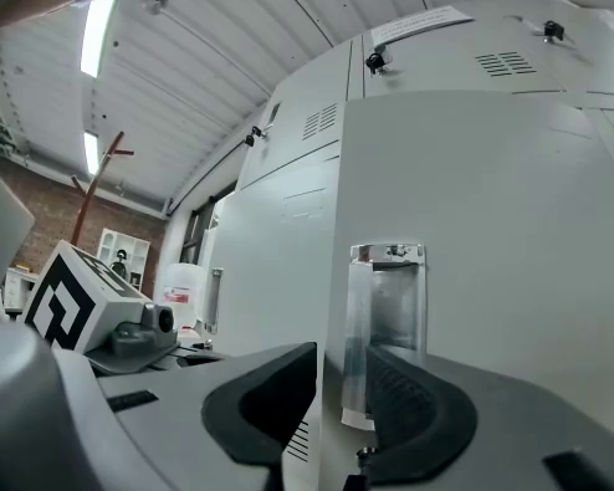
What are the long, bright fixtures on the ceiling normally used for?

Lighting the room

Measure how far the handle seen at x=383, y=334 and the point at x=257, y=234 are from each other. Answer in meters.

0.23 m

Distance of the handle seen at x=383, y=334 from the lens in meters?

0.10 m

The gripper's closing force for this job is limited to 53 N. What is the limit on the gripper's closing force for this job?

The closing force is limited to 53 N.

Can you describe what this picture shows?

A gripper with two black fingertips is in front of pale metal locker doors with locks and a recessed metal handle, in a room with a brick wall and ceiling lights.

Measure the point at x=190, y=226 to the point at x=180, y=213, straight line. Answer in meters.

0.34 m

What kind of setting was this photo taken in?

It was taken indoors, in a room with a white ceiling and a brick wall.

